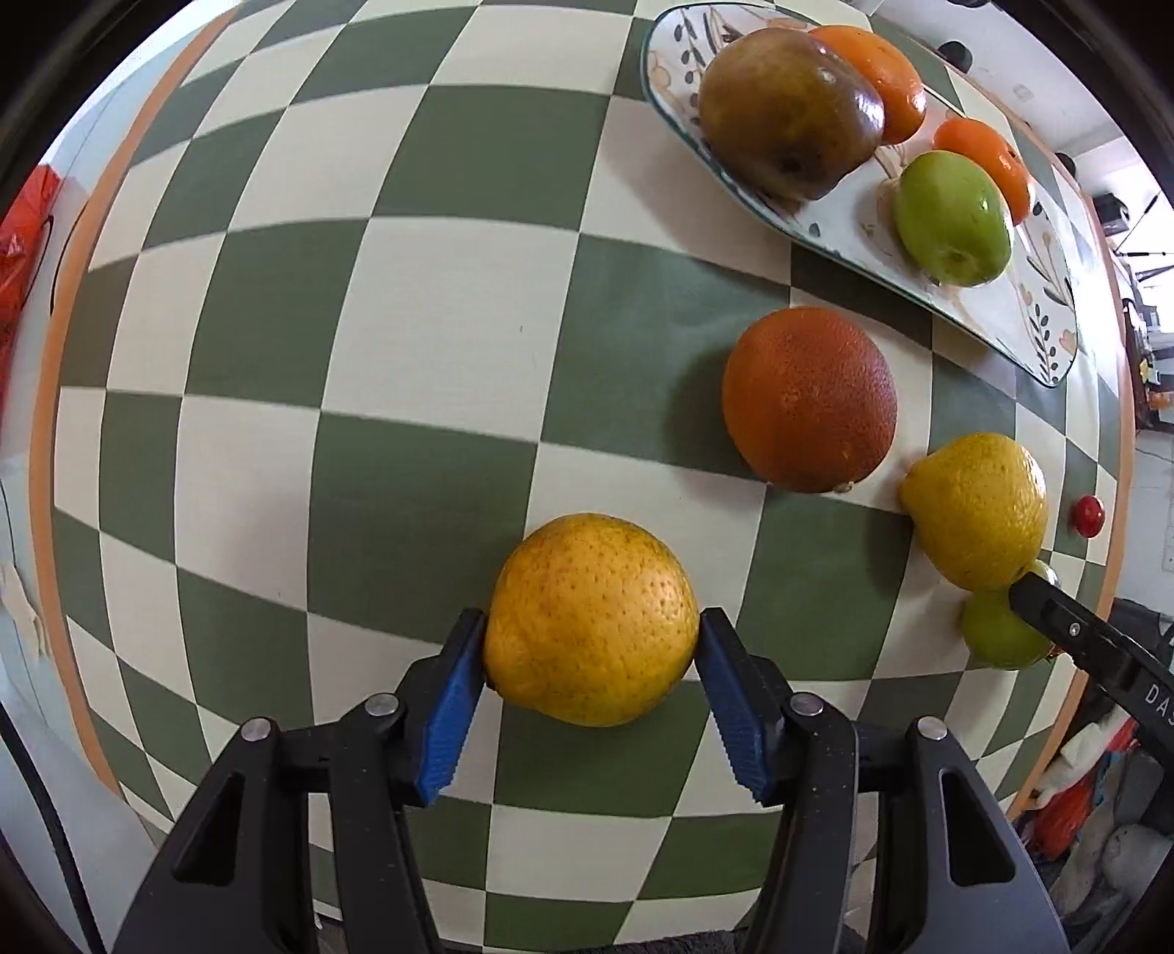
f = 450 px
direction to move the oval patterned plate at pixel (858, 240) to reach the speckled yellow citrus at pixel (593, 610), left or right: left
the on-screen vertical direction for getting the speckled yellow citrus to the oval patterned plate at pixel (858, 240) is up
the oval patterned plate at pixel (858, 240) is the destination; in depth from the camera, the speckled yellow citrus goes farther
